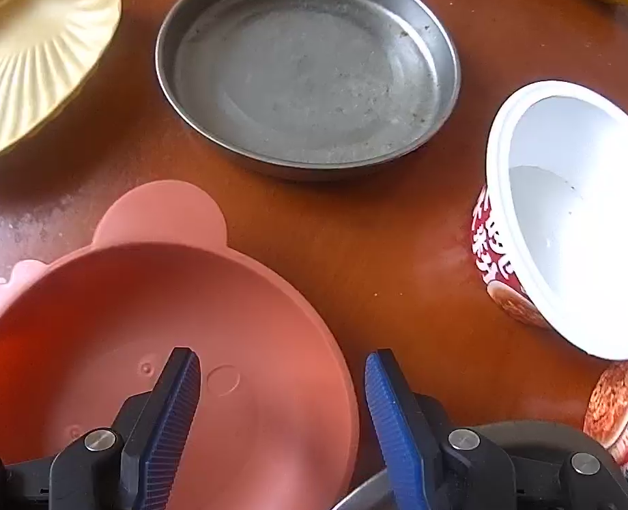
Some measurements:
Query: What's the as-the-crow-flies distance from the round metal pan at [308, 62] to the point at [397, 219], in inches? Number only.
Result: 3.5
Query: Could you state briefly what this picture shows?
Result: The picture shows a gripper positioned above a table on which various dishes and containers have been placed.
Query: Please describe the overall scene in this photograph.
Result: Several dishes and containers are arranged on a glossy tabletop, including a shallow metal pan, a ridged plate, a printed tub lying tilted and a bowl with rounded ear-like tabs. Two dark gripper fingers extend into view from the bottom of the picture. Part of another grey, round-edged item is visible behind the right-hand finger.
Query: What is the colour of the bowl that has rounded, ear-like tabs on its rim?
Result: Coral pink
